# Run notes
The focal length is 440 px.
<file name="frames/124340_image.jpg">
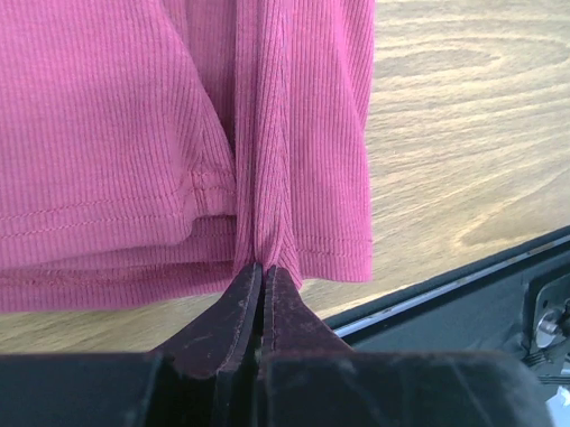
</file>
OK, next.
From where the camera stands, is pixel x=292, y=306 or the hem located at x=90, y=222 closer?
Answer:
pixel x=292, y=306
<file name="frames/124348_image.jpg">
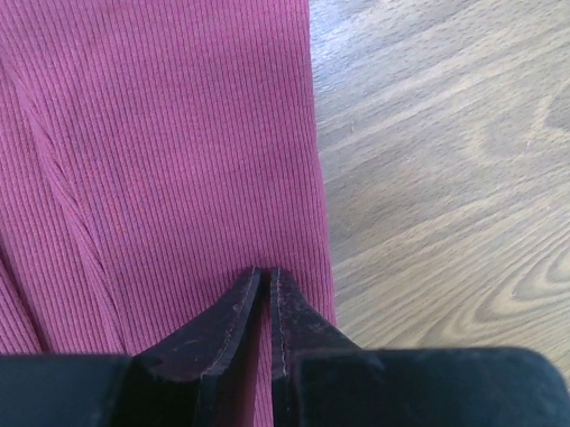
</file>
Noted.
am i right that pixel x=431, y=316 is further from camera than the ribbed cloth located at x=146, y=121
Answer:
Yes
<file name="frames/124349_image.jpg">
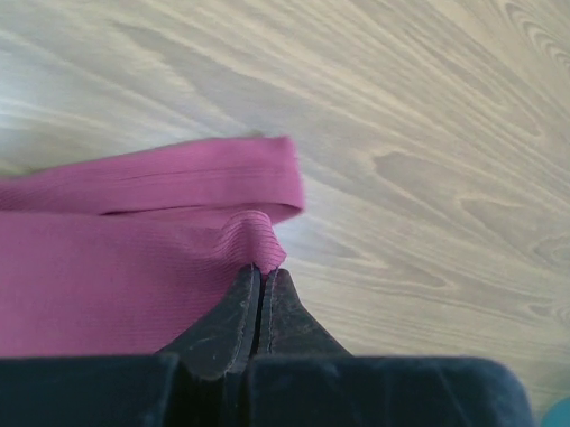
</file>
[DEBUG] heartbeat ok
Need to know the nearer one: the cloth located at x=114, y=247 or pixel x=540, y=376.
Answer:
cloth located at x=114, y=247
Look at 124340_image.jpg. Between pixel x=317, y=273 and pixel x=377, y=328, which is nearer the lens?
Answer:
pixel x=317, y=273
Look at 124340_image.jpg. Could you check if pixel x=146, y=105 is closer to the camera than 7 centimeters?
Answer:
No
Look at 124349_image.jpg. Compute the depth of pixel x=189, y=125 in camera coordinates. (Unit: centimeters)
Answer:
24.9
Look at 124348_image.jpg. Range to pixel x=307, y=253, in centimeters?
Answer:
15.1
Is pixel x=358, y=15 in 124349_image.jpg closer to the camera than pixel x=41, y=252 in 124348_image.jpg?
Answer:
No
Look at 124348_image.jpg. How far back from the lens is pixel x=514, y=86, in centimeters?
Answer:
17.5
